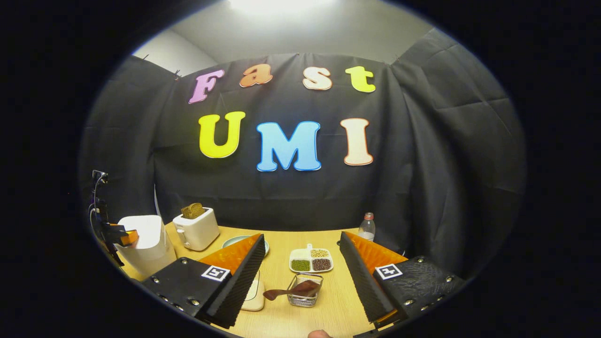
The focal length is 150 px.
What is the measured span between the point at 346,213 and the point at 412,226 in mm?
400

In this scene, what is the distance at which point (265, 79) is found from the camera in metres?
0.779

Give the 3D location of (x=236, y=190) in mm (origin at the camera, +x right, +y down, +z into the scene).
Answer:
(-359, 116, 780)

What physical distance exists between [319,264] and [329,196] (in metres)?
0.415

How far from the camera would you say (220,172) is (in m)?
0.776

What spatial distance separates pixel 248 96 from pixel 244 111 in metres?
0.121

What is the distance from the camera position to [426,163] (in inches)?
21.60

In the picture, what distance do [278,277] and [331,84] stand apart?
3.651 feet

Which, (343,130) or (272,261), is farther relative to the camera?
(343,130)

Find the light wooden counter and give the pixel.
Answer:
(328, 310)

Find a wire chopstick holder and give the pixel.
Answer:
(303,302)

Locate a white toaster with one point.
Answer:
[196,228]

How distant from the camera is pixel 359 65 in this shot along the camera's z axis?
779 mm

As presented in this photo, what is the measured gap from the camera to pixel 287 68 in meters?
0.784

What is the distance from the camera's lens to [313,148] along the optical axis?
2.550 ft

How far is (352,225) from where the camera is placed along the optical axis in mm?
783

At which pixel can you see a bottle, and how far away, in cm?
[367, 226], 45.0 cm

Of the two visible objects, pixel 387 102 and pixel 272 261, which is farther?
pixel 387 102

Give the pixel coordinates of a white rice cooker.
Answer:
(145, 246)

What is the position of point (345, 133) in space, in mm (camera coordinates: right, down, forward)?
(239, -236, 776)

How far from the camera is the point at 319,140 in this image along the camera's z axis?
2.553 feet
